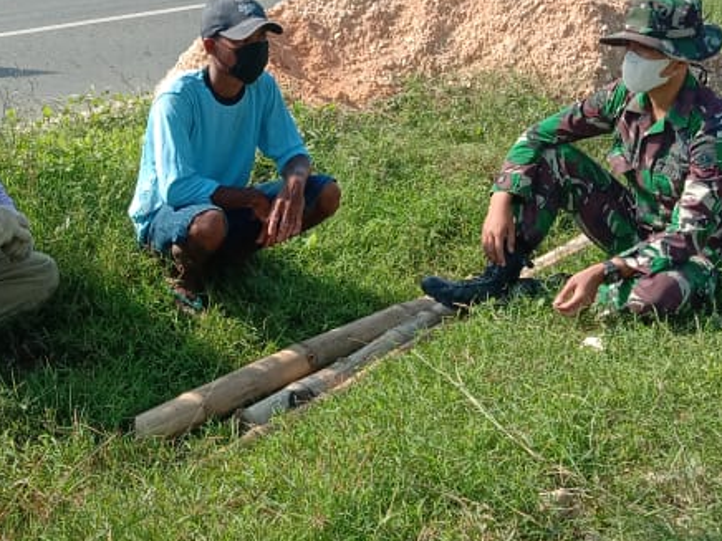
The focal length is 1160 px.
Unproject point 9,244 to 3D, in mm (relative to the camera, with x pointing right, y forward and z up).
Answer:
(-1141, 3675, 85)

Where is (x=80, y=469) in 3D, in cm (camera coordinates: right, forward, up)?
(-81, 330, -57)

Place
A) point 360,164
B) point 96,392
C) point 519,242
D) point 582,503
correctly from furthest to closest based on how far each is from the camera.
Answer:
1. point 360,164
2. point 519,242
3. point 96,392
4. point 582,503

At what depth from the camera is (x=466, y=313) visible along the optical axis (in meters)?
4.55

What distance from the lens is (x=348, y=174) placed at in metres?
5.78

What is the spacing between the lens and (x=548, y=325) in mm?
4201

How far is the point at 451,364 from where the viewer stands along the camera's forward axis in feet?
12.7

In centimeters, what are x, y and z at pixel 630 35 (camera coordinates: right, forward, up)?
(95, 415, 83)

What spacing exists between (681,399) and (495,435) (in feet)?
2.04

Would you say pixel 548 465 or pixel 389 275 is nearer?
pixel 548 465

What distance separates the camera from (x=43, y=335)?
162 inches

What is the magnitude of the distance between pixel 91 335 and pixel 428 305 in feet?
4.47

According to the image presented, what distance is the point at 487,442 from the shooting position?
335 centimetres

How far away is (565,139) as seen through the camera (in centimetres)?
455

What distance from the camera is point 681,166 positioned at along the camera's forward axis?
4.36 metres

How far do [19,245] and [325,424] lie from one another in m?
1.15

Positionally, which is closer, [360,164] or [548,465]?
[548,465]

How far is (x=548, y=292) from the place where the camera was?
14.7 feet

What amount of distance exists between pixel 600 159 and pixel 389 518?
366 centimetres

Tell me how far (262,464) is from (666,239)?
1.74 meters

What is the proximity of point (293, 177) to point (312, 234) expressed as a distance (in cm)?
80

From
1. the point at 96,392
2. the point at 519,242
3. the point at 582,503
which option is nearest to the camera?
the point at 582,503

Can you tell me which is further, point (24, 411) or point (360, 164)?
point (360, 164)
